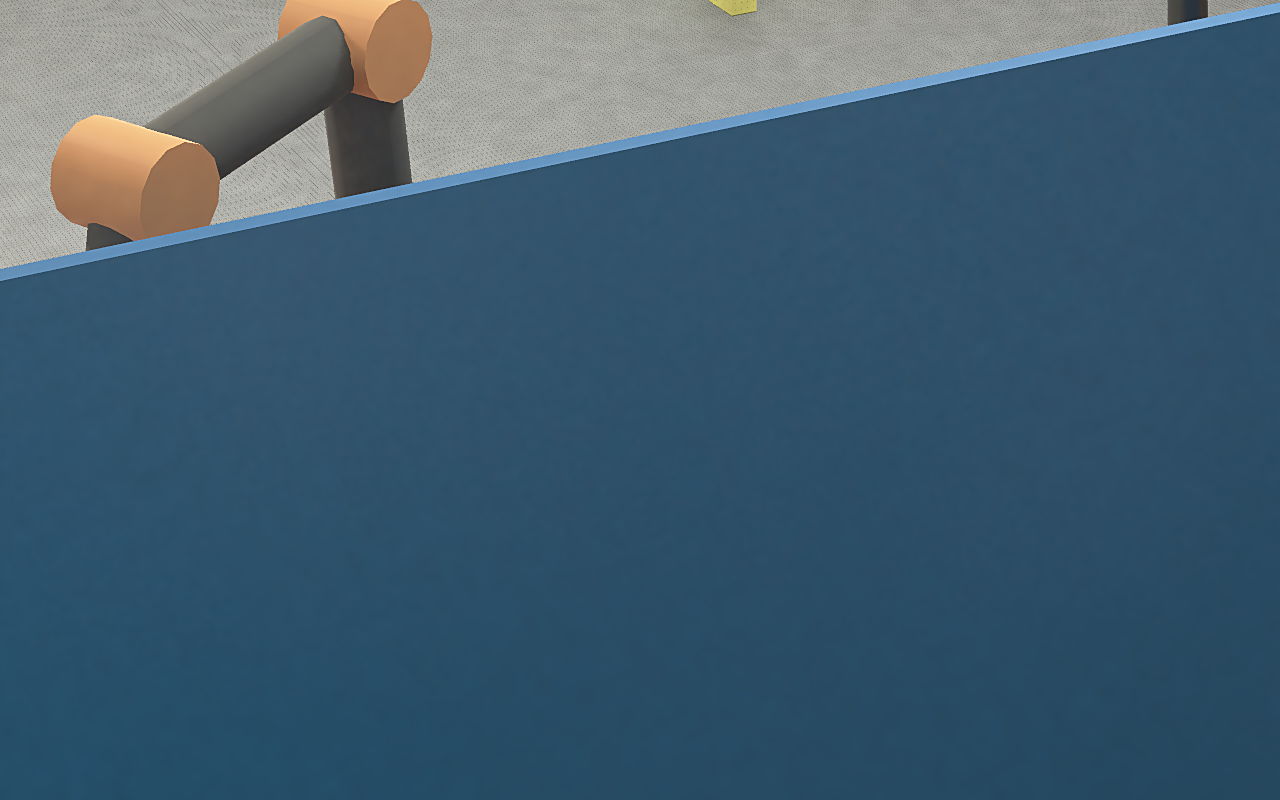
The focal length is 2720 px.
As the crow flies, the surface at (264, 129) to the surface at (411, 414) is 0.3 m.
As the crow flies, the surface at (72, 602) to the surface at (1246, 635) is 1.3 m.
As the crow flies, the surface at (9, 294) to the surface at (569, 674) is 0.7 m.
